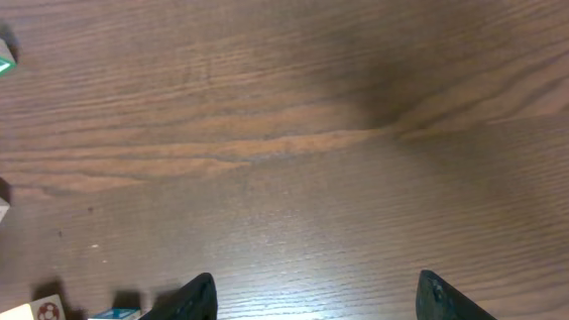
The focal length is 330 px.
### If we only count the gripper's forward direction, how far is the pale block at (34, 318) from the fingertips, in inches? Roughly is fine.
5 inches.

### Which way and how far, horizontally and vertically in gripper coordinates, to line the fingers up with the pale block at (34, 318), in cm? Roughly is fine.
Left 24 centimetres, then down 15 centimetres.

